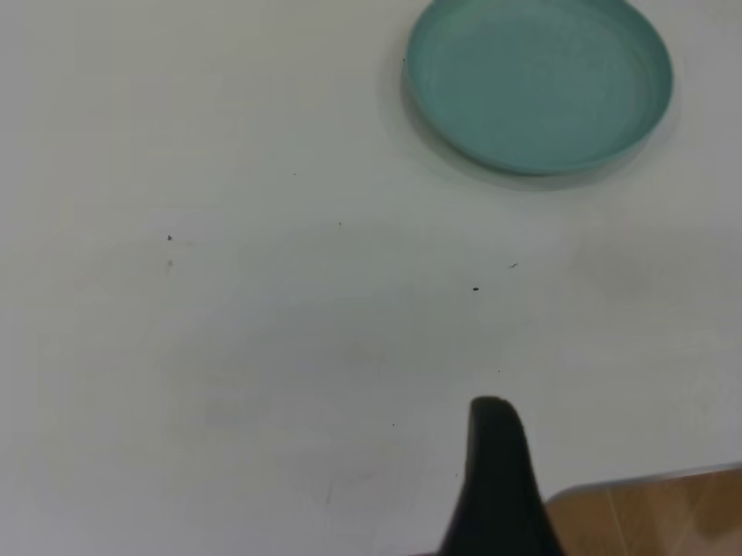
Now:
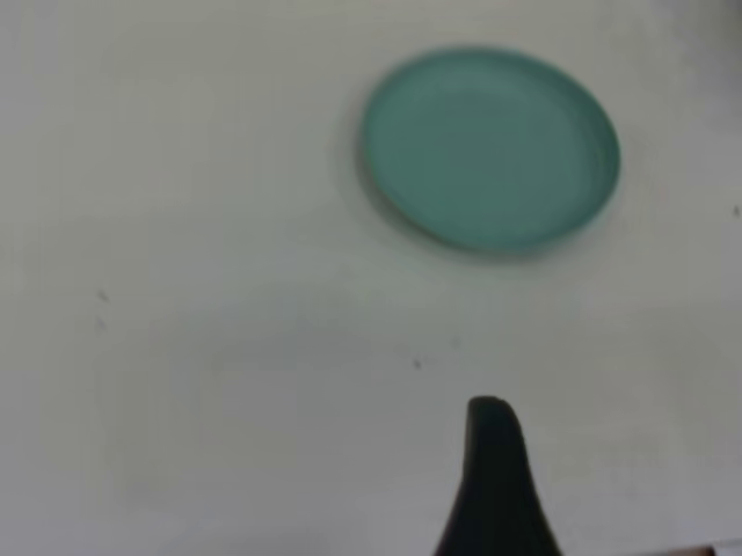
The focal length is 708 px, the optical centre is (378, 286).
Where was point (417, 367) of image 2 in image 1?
[475, 287]
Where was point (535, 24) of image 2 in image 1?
out of view
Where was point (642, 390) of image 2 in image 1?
[708, 300]
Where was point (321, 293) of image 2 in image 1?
[377, 223]
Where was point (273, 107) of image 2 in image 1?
[320, 51]
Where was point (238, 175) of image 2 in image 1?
[290, 117]
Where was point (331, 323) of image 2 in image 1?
[387, 250]
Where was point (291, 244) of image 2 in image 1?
[345, 179]
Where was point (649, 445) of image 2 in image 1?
[717, 352]
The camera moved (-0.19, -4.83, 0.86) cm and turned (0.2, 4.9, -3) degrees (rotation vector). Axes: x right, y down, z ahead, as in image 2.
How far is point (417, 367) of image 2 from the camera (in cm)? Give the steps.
In image 1: (475, 287)
Lens distortion: small
With the camera's turn undone = (475, 287) rotated by (-0.2, -4.9, 3) degrees = (414, 293)
Disparity in y = 293 - 367 = -74 px
Pixels from centre = 293 - 286 = 7 px
Depth = (focal length · move down - pixels from centre · move ahead) / disparity = (708 · (-4.83) - 7 · 0.86) / (-74) = (-3419.64 - 6.02) / (-74) = -3425.66 / (-74) = 46.3 cm
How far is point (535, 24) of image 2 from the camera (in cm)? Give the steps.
In image 1: out of view, so can't triangulate
Estimated depth ≈ 61.1 cm
